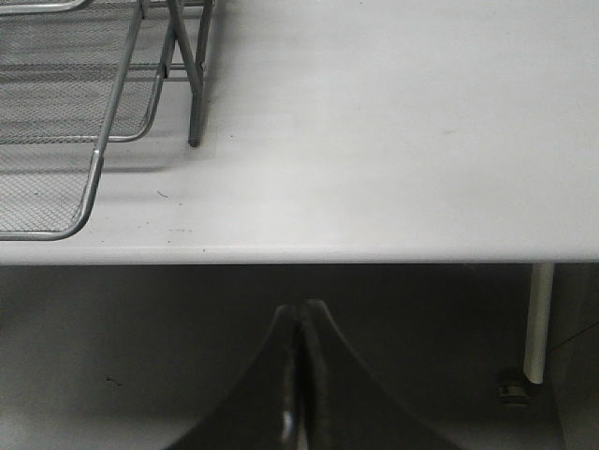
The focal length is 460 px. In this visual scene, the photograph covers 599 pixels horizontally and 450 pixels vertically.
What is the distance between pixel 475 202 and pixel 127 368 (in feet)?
2.866

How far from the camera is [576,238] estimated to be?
1.246 feet

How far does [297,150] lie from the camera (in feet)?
1.452

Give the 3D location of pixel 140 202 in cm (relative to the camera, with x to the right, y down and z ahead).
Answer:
(-14.3, -1.0, 42.4)

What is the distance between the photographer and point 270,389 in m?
0.076

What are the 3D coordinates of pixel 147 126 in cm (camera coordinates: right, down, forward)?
(-13.0, -7.7, 40.4)

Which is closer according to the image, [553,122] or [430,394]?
[553,122]

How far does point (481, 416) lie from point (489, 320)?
18.8cm

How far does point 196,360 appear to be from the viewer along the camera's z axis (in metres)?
1.002

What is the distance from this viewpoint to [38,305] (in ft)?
3.426

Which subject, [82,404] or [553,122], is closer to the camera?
[553,122]

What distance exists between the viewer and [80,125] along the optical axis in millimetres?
467

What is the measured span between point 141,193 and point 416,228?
0.822 ft

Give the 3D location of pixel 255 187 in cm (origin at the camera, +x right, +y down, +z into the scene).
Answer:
(-3.8, -2.5, 42.5)

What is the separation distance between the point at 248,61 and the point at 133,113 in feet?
0.452

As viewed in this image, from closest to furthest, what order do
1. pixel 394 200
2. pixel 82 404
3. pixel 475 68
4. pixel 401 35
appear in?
pixel 394 200
pixel 475 68
pixel 401 35
pixel 82 404

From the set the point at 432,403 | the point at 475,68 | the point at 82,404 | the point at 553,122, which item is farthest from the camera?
the point at 82,404

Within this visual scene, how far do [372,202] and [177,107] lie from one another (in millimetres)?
226

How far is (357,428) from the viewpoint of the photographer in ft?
0.209

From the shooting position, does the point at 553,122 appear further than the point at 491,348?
No

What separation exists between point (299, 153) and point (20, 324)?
0.948 metres

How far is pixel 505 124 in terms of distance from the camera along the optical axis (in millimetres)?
442

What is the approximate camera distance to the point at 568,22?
1.667ft
